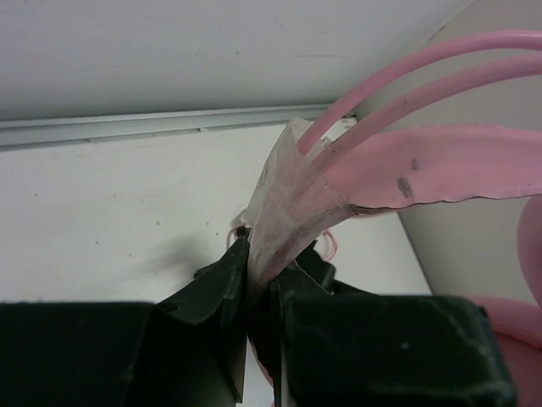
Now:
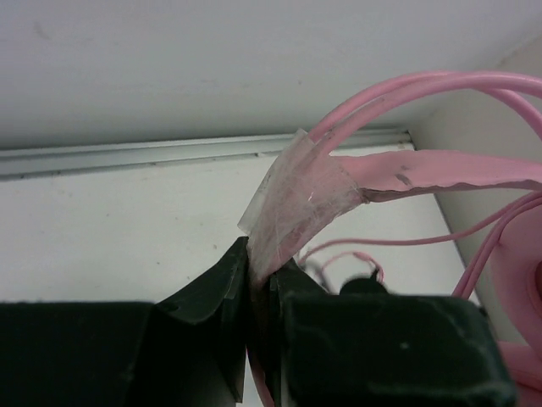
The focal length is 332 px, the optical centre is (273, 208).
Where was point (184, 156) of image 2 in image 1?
[120, 132]
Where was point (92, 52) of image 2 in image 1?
out of view
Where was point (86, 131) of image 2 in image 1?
[4, 104]
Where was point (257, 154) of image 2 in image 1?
[199, 129]
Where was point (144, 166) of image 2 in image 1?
[76, 143]
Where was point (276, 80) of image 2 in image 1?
[213, 51]
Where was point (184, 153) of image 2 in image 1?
[120, 129]
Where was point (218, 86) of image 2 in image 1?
[151, 56]
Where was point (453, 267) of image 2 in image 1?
[395, 234]
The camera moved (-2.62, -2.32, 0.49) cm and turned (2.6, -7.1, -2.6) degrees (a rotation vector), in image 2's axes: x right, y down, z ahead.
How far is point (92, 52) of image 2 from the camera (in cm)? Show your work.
Match in image 1: out of view, so can't triangulate
Depth ≈ 40.5 cm
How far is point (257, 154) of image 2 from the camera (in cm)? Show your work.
Match in image 1: (199, 129)
Lens distortion: small
Corrected for the turn = (199, 129) rotated by (-2.6, 7.1, 2.6) degrees = (245, 144)
Parallax in x = 245 - 257 = -12 px
Pixels from centre = 245 - 273 = -28 px
Depth = (focal length * move right - pixels from centre * move ahead) / parallax = (332 * (-2.62) - (-28) * 0.49) / (-12) = (-869.84 - (-13.72)) / (-12) = -856.12 / (-12) = 71.3 cm
